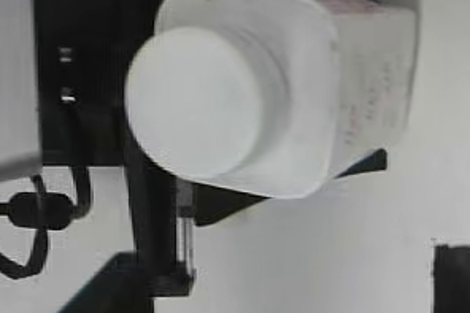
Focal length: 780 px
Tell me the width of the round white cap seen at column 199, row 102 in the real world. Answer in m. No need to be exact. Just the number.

0.04

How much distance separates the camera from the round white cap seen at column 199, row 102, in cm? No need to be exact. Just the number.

19

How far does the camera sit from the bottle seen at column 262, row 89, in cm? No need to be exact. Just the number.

19

